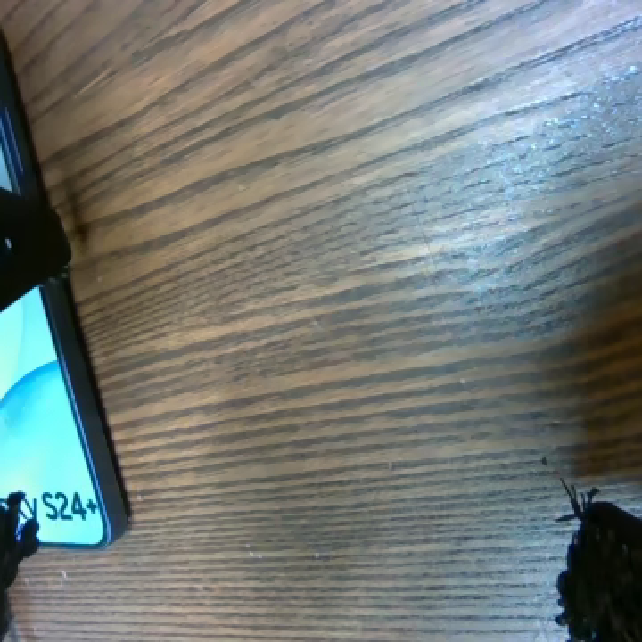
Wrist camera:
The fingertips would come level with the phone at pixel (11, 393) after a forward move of 8.0 cm.
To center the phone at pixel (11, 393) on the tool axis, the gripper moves 8.9 cm left and 2.4 cm down.
